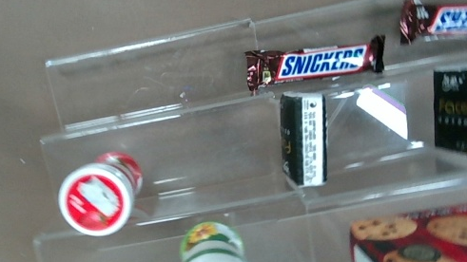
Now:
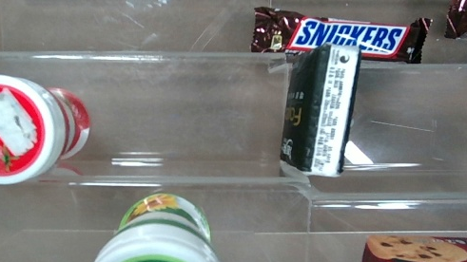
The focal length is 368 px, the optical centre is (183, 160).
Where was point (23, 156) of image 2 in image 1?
[113, 216]
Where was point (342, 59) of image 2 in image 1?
[312, 105]
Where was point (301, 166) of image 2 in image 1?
[296, 182]
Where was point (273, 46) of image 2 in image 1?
[264, 80]
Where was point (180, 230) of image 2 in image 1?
[222, 255]
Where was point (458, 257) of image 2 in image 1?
[408, 231]
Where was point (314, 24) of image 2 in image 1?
[293, 58]
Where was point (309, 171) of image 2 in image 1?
[302, 184]
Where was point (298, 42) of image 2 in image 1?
[283, 74]
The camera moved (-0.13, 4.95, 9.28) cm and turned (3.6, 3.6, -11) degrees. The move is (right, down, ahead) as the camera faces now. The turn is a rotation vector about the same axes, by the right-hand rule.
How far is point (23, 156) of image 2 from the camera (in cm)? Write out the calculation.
In image 1: (113, 216)
Lens distortion: small
Without the rotation = (113, 216) rotated by (-3.6, -3.6, 11) degrees = (76, 224)
Parallax in y = 224 − 156 = 68 px
Pixels from centre = 224 − 160 = 64 px
Depth = (focal length × move down − pixels from centre × move ahead) ÷ parallax = (368 × 4.95 − 64 × 9.28) ÷ 68 = (1821.6 − 593.92) ÷ 68 = 1227.68 ÷ 68 = 18.1 cm
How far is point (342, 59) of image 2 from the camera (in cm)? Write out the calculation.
In image 1: (312, 105)
Lens distortion: small
Without the rotation = (312, 105) rotated by (-3.6, -3.6, 11) degrees = (292, 152)
Parallax in y = 152 − 59 = 93 px
Pixels from centre = 152 − 160 = -8 px
Depth = (focal length × move down − pixels from centre × move ahead) ÷ parallax = (368 × 4.95 − (-8) × 9.28) ÷ 93 = (1821.6 − (-74.24)) ÷ 93 = 1895.84 ÷ 93 = 20.4 cm
